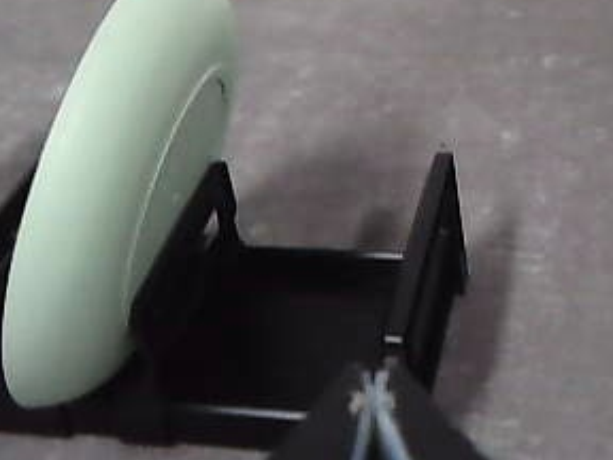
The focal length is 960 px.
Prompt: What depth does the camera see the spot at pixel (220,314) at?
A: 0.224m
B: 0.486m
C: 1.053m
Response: B

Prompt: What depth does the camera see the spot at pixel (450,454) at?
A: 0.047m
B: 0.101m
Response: B

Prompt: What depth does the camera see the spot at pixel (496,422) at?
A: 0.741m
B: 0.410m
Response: B

